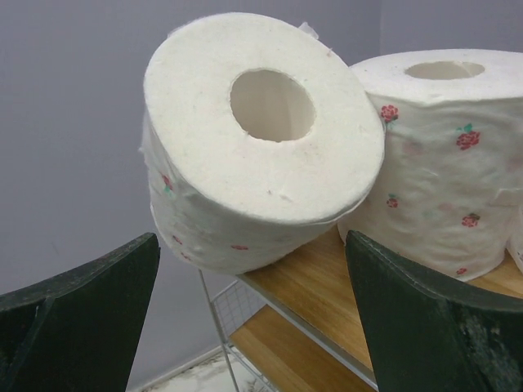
The gap between the jaw tips and the white paper towel roll near (262, 149) is about 4.3 centimetres.
